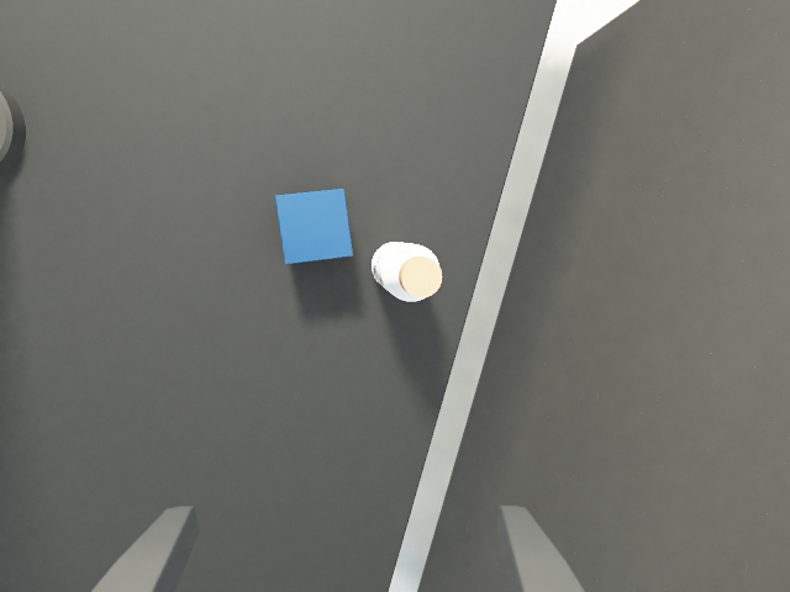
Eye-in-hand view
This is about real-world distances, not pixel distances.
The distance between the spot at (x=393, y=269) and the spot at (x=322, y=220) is 7.4 centimeters.
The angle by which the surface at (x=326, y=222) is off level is 0 degrees.
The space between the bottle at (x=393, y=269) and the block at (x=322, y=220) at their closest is 2.3 centimeters.
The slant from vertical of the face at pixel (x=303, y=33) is 90 degrees.
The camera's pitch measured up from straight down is 12 degrees.
